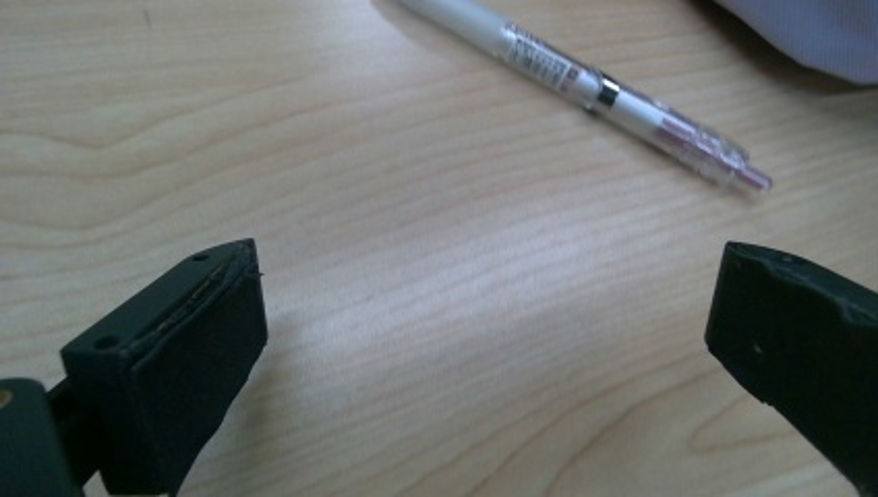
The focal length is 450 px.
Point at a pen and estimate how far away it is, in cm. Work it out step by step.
Position in the image: (690, 141)
Edges: (580, 104), (599, 70)
Size in the image = sqrt((599 - 580)**2 + (104 - 70)**2) = 39 px
True size ~ 1.2 cm
Distance from the camera = focal length * true size / size in the image = 450 * 1.2 / 39 = 13.8 cm
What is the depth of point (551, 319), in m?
0.11
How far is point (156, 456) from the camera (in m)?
0.06
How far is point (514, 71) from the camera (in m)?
0.15
